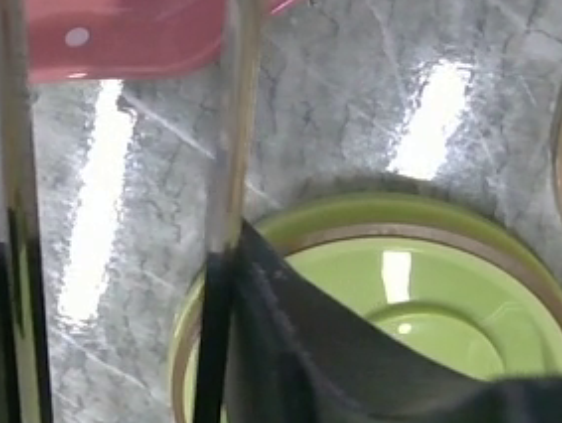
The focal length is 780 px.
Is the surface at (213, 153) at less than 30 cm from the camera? yes
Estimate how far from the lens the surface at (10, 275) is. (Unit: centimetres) roughly 12.0 cm
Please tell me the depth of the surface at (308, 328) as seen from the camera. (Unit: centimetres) roughly 9.2 cm
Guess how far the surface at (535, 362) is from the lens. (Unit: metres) roughly 0.224 m
